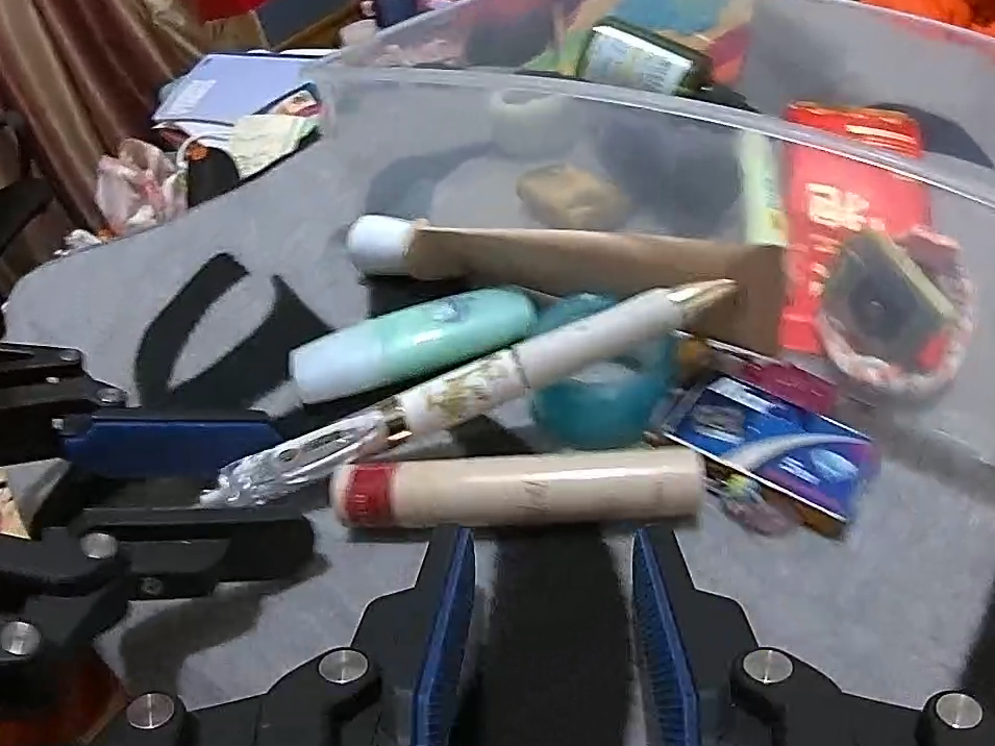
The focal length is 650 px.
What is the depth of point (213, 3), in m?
0.963
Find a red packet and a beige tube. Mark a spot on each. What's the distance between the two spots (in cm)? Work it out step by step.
Red packet: at (832, 195), depth ≈ 12.4 cm
Beige tube: at (642, 482), depth ≈ 13.7 cm
Offset in the image plane ≈ 7.4 cm
Depth offset = 13.7 - 12.4 = 1.3 cm
Total distance = √(offset in the image plane² + depth offset²) = √(7.4² + 1.3²) = 7.5 cm
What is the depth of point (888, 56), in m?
0.215
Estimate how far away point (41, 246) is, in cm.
135.1
